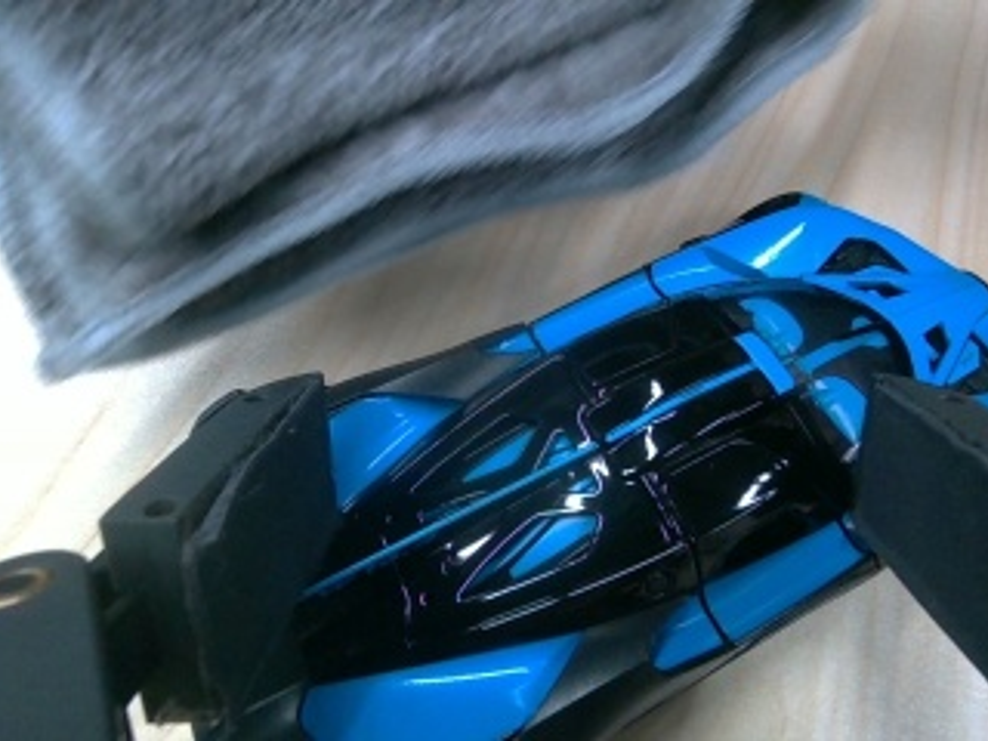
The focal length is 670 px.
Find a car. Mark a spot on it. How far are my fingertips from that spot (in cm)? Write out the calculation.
Where the fingertips would meet: at (585, 415), depth: about 11.4 cm
Car: at (594, 489), depth: about 10.1 cm
Forward = object depth - fingertip depth = 10.1 - 11.4 = -1.3 cm
Right of the fingertips: about 0.0 cm
Down from the fingertips: about 1.0 cm
Straight-line distance = sqrt(forward^2 + right^2 + down^2) = sqrt((-1.3)^2 + 0.0^2 + 1.0^2) = 1.6 cm
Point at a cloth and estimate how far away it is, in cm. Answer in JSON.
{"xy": [236, 146], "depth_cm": 9.6}
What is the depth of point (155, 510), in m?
0.062
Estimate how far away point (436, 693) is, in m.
0.090
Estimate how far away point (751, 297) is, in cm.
12.1
